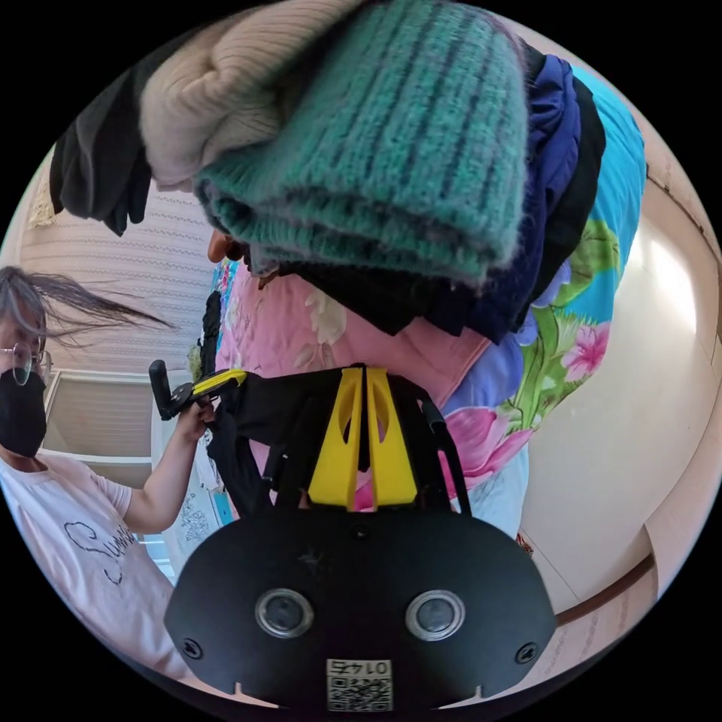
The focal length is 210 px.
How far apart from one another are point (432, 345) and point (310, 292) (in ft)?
0.593

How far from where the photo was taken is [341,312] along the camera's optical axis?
21.0 cm

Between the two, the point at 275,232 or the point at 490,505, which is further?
the point at 490,505

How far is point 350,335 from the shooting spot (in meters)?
0.202

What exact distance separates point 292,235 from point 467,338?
0.380ft

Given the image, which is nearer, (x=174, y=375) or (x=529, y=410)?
(x=529, y=410)

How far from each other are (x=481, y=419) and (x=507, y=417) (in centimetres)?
3.1

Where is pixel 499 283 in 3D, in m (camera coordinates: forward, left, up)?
(0.073, -0.058, 0.036)

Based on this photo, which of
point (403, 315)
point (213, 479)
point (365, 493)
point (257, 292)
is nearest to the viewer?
point (403, 315)

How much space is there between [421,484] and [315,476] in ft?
0.114

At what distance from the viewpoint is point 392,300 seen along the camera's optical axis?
0.104 meters

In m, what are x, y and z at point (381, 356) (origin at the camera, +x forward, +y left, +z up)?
(0.176, -0.017, 0.010)

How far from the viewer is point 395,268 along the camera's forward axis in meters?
0.089

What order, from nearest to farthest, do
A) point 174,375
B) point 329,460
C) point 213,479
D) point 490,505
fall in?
point 329,460 → point 490,505 → point 213,479 → point 174,375

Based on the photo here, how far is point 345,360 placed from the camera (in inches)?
8.19

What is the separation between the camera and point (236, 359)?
0.535 m

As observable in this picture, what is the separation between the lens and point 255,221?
8.1cm

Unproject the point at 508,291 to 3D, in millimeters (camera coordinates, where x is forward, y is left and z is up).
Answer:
(72, -61, 32)

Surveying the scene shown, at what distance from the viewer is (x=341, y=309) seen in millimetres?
211

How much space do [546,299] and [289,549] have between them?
17.4cm

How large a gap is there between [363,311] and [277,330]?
250mm

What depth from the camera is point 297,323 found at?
0.280 m

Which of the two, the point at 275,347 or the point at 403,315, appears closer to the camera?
the point at 403,315
